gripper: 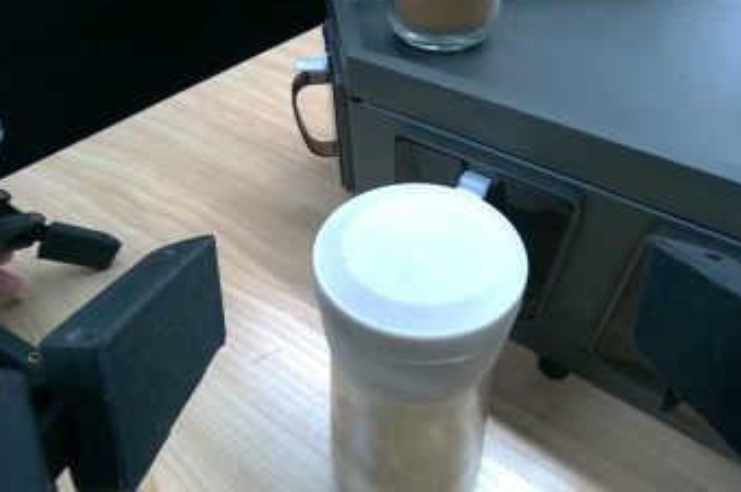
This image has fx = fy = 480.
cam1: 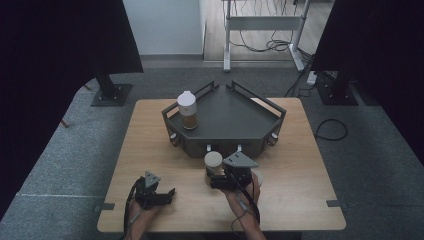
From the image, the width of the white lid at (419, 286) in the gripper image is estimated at 5 centimeters.
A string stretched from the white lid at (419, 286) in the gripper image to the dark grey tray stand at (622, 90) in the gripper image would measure 15 centimeters.
